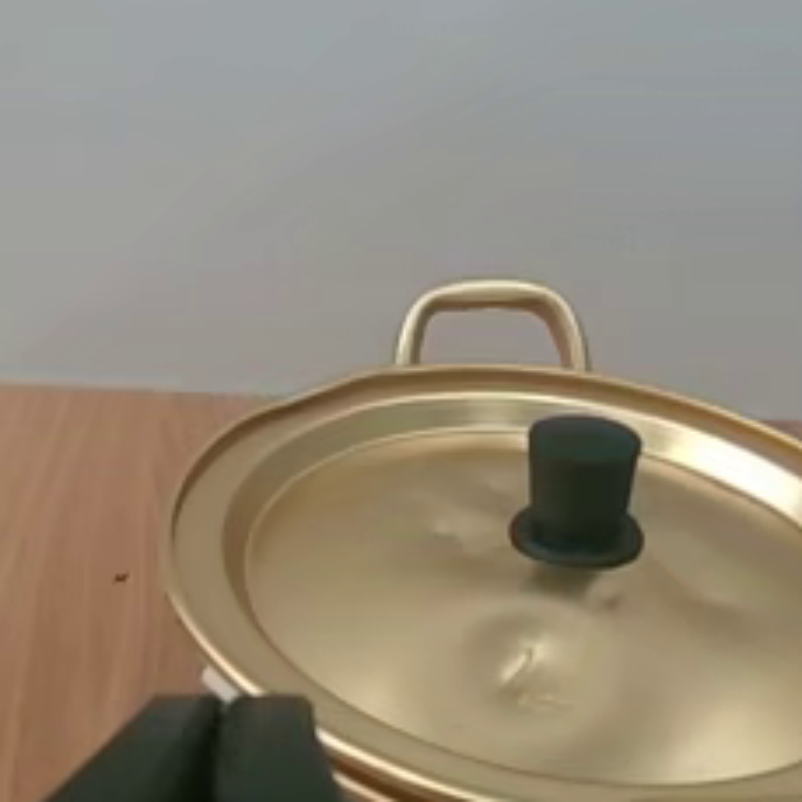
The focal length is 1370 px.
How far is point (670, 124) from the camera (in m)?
0.45
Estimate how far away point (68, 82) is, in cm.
44.1
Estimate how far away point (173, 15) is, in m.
0.43
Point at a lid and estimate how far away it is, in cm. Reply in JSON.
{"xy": [565, 593], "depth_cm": 27.1}
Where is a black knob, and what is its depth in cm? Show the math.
Location: (579, 523)
Opposite edges: (573, 564), (594, 418)
Apparent size = √((594 − 573)² + (564 − 418)²) = 148 px
Real size ≈ 3.0 cm
Distance = focal length × real size ÷ apparent size = 1370 × 3.0 ÷ 148 = 27.8 cm
